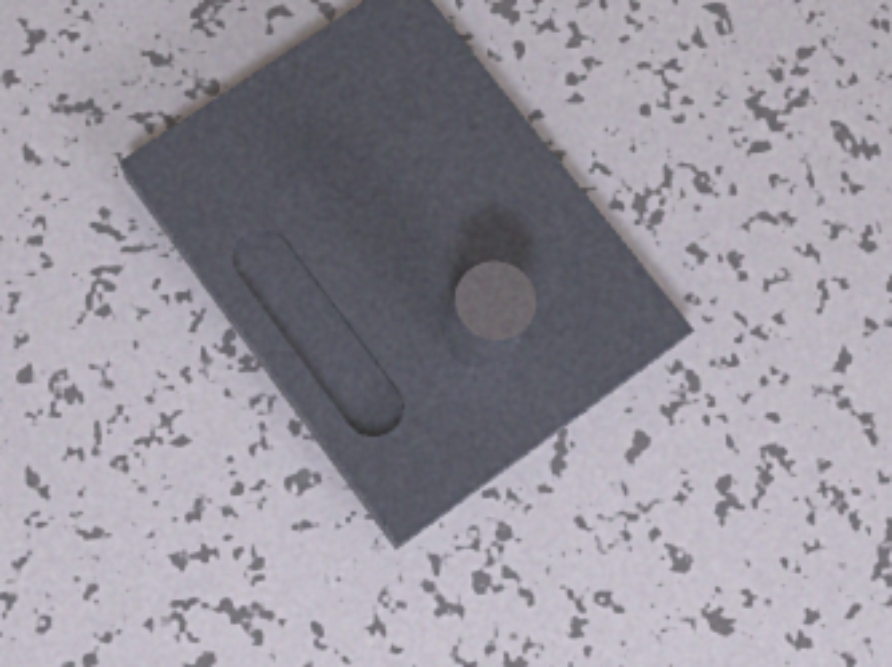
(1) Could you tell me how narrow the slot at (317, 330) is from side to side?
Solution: 1.6 centimeters
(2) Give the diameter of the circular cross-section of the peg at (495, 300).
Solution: 2.0 centimeters
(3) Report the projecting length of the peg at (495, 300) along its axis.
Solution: 3.1 centimeters
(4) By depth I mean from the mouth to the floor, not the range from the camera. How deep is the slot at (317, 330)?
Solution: 0.5 centimeters
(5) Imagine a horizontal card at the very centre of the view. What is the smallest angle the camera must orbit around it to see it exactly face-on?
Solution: 16 deg
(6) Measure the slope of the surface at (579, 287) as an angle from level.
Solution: 0 deg
